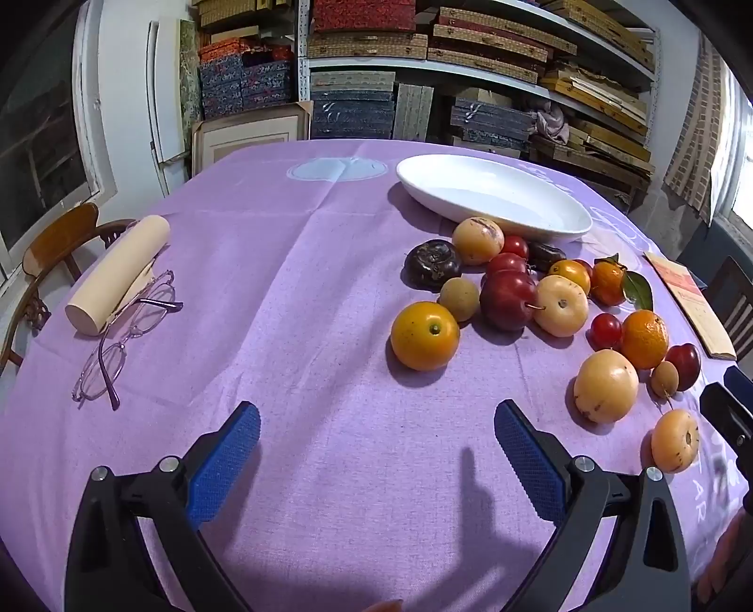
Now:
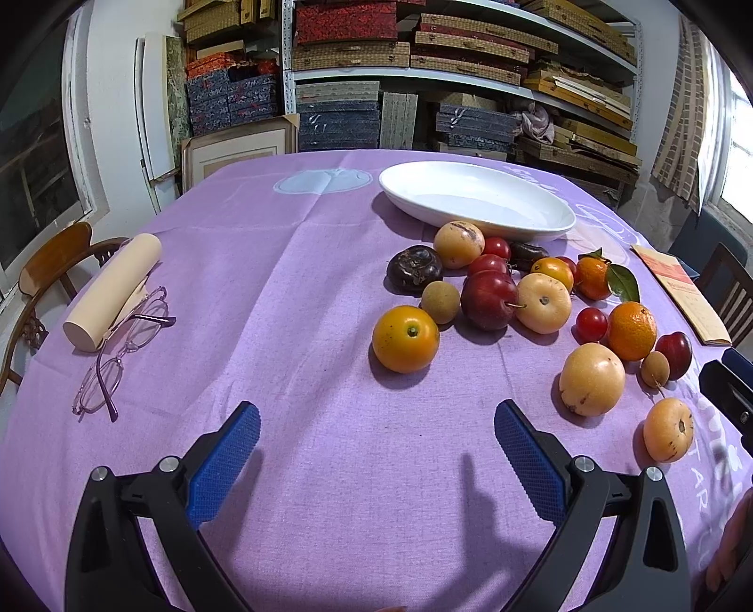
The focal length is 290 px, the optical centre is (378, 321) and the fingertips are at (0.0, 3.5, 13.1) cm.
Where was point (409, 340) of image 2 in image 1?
[430, 337]
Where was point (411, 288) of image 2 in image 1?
[429, 283]
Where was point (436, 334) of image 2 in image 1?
[457, 333]
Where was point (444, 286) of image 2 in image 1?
[465, 283]
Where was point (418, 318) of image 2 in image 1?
[440, 315]
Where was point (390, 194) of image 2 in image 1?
[408, 185]
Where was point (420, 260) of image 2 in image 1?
[439, 255]
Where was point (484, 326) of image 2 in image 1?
[501, 326]
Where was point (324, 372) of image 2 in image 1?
[339, 367]
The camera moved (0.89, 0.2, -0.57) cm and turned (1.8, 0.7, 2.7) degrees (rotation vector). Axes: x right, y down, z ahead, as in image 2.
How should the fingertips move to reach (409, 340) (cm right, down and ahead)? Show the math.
Match in image 1: (430, 337)
Lens distortion: too large to triangulate
Estimated depth ~ 14.4 cm
Right of the camera = (x - centre x) * depth / focal length = (409 - 378) * 14.4 / 290 = 1.5 cm
Down from the camera = (y - centre y) * depth / focal length = (340 - 321) * 14.4 / 290 = 0.9 cm
Offset = (right, down, depth) - fingertips = (1.5, 0.9, 14.4) - (0.0, 3.5, 13.1) = (1.5, -2.6, 1.3) cm
Between the fingers? no
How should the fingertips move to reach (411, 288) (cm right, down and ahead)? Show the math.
Match in image 1: (429, 283)
Lens distortion: small
Without the rotation = (429, 283) rotated by (-1.8, -0.7, -2.7) degrees = (424, 290)
Disparity in x = 424 - 411 = 13 px
Pixels from centre = 424 - 378 = 46 px
Depth = (focal length * move right - pixels from centre * move ahead) / disparity = (290 * 0.89 - 46 * (-0.57)) / 13 = (258.1 - (-26.22)) / 13 = 284.32 / 13 = 21.9 cm
Right of the camera = (x - centre x) * depth / focal length = (411 - 378) * 21.9 / 290 = 2.5 cm
Down from the camera = (y - centre y) * depth / focal length = (288 - 321) * 21.9 / 290 = -2.5 cm
Offset = (right, down, depth) - fingertips = (2.5, -2.5, 21.9) - (0.0, 3.5, 13.1) = (2.5, -6.0, 8.8) cm
Between the fingers? no
